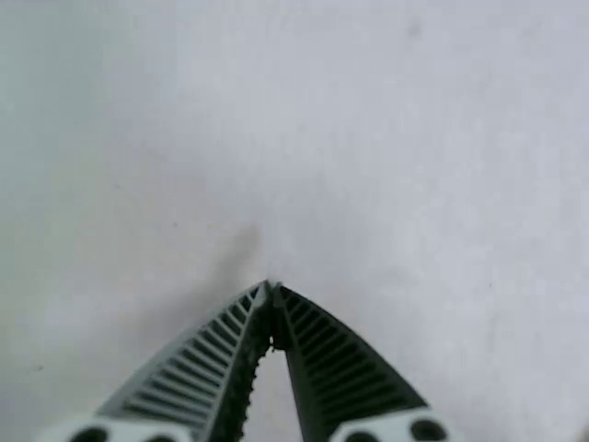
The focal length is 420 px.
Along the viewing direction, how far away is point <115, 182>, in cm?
Roughly 13.0 cm.

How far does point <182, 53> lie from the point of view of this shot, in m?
The depth is 0.127 m.

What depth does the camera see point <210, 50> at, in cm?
About 12.7 cm from the camera.

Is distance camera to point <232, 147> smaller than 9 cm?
no

